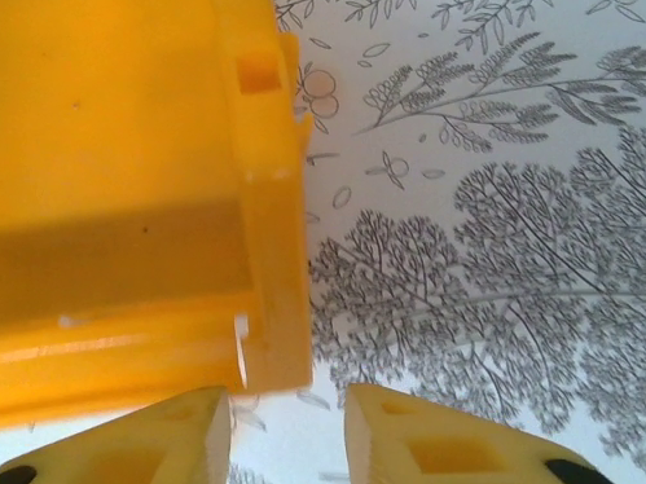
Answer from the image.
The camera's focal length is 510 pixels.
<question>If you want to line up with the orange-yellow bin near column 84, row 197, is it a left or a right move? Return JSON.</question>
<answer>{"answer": "left"}</answer>
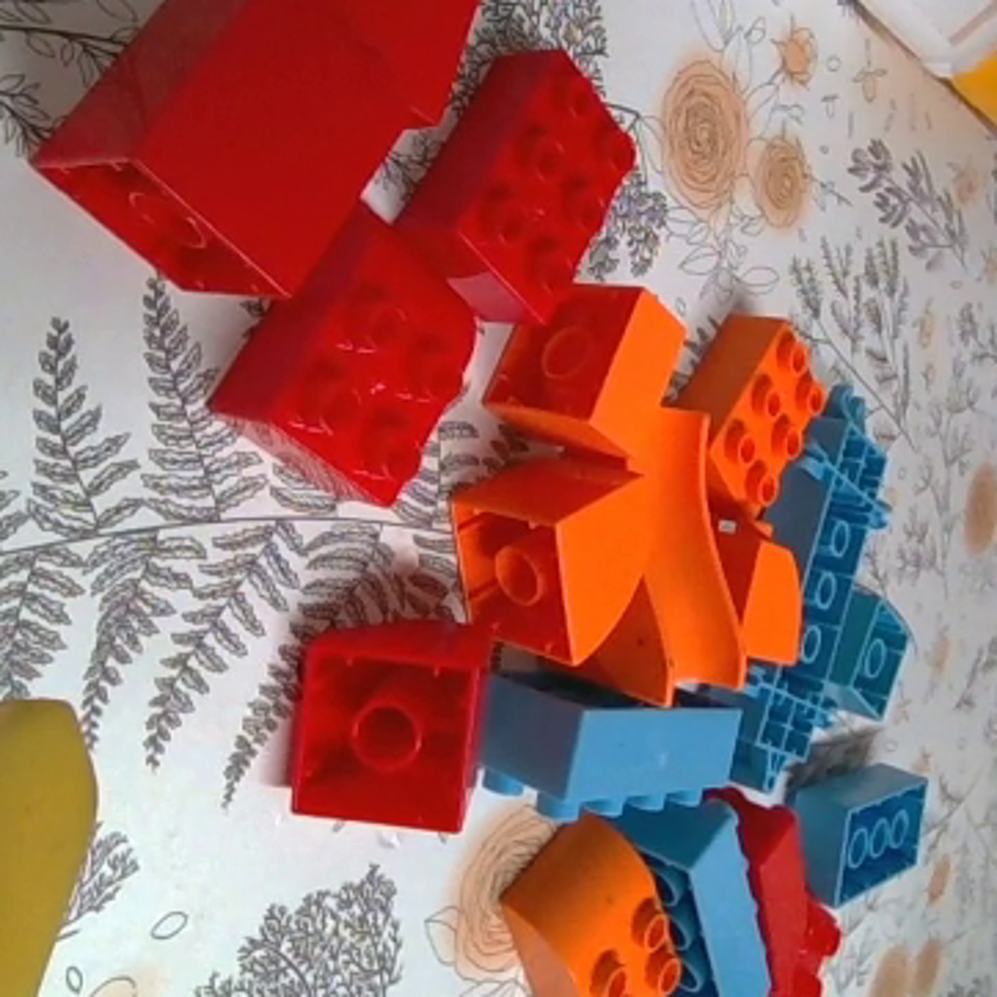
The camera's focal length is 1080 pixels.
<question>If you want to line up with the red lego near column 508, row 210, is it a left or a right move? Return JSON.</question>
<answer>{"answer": "left"}</answer>
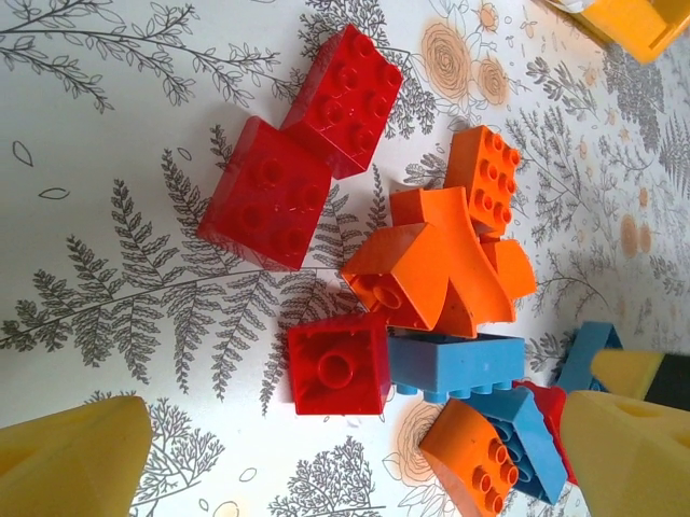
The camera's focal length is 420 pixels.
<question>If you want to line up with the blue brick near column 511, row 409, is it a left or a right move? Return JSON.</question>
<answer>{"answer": "right"}</answer>
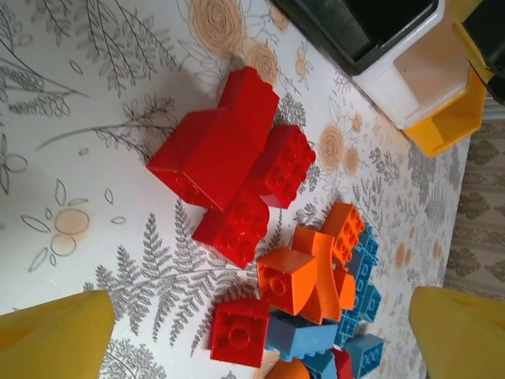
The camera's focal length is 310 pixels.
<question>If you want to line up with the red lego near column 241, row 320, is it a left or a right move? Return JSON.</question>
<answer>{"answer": "left"}</answer>
